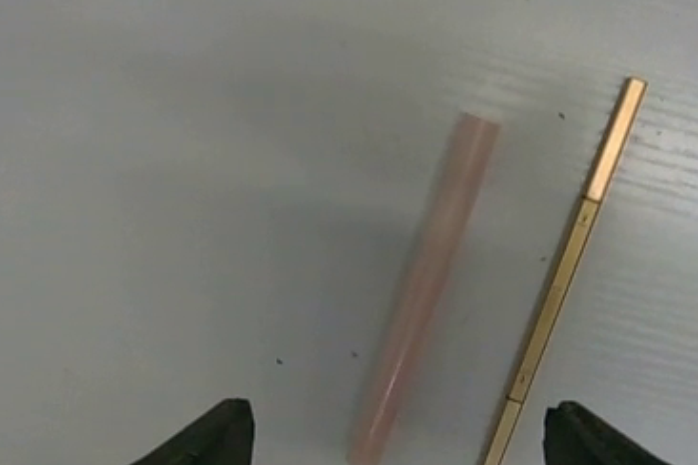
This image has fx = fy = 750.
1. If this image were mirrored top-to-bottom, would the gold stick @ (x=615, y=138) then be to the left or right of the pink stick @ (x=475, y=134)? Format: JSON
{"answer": "right"}
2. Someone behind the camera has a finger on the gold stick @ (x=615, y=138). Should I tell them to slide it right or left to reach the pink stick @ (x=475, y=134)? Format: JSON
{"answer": "left"}
